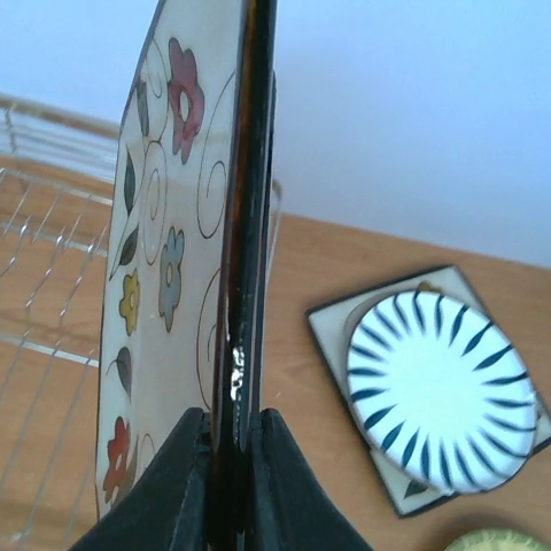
(1) How wide is the striped plate at pixel (x=441, y=389) from the gripper's point of view, in centimeters? Leave out the unit.
Solution: 20.1
(2) Give me the range from the camera to the striped plate at pixel (x=441, y=389). Report lengths in centimeters. Leave out the unit.
Solution: 45.5
